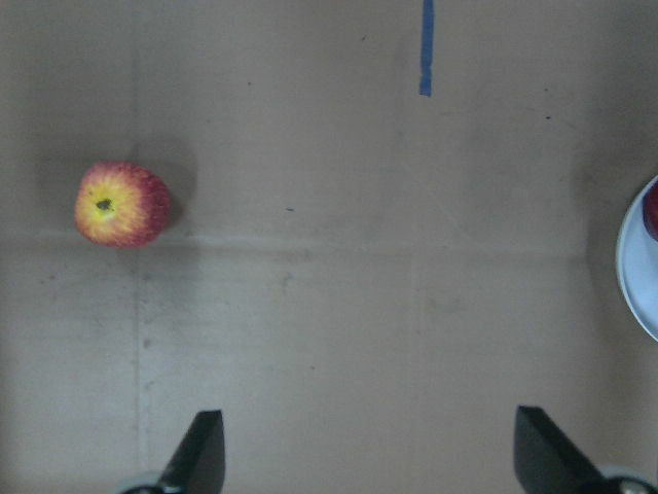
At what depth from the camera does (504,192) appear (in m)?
0.42

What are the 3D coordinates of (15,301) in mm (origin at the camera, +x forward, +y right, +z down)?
(419, -277, 46)

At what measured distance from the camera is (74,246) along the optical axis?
16.44 inches

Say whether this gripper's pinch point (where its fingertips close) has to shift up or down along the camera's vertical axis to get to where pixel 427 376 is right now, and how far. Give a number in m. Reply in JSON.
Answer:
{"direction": "down", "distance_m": 0.058}

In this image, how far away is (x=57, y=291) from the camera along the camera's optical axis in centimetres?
41.9

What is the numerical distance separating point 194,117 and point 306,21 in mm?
126

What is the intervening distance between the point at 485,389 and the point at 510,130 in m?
0.23

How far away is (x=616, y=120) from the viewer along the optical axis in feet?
1.36

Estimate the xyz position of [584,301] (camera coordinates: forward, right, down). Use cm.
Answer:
(42.7, 22.8, 4.7)

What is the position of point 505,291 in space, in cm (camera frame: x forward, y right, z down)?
(42.6, 15.6, 3.9)

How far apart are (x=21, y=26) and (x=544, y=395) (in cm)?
56.2

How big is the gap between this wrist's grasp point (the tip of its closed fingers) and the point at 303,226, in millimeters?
273

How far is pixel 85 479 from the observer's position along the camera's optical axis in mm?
431

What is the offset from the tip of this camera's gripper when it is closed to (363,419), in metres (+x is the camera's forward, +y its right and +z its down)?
(0.273, 0.018, 0.098)

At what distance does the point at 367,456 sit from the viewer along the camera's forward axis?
0.44 metres

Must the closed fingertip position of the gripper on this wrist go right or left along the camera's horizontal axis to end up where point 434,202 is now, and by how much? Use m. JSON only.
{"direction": "right", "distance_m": 0.079}

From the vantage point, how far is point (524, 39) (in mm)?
409

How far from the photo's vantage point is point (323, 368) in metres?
0.43

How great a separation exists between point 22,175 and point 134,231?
140 mm

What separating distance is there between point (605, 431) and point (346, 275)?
0.915 feet

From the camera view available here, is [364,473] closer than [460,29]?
No

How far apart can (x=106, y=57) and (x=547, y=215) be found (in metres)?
0.41

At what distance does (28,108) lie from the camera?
16.10 inches
